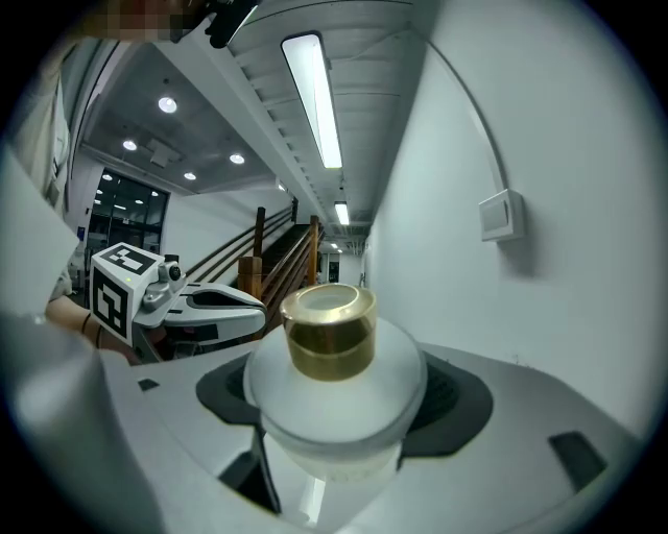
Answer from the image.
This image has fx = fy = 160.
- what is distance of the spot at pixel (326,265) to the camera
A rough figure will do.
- Seen from the camera, the spot at pixel (326,265) lies at a depth of 472 cm.
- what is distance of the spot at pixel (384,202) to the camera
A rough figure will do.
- Seen from the camera, the spot at pixel (384,202) lies at a depth of 179 cm.
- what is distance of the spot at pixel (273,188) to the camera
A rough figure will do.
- Seen from the camera, the spot at pixel (273,188) lies at a depth of 414 cm.
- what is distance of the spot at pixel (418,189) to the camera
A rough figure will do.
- Seen from the camera, the spot at pixel (418,189) lies at a depth of 74 cm.
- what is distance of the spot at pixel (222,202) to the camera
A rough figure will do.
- Seen from the camera, the spot at pixel (222,202) lies at a depth of 248 cm.
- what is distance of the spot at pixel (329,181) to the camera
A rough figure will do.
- Seen from the camera, the spot at pixel (329,181) lies at a depth of 235 cm.
